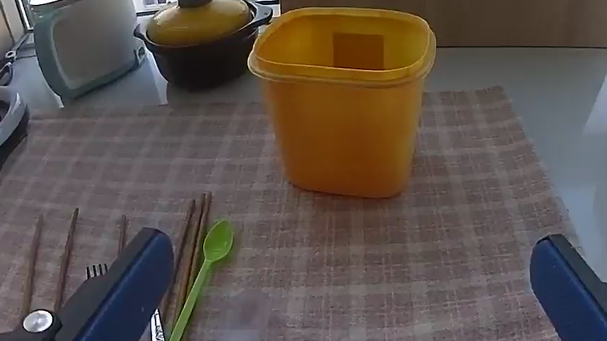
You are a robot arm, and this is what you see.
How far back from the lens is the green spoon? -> 12.6 in
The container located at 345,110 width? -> 5.0 in
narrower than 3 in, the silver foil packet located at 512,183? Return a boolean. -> Silver foil packet not found
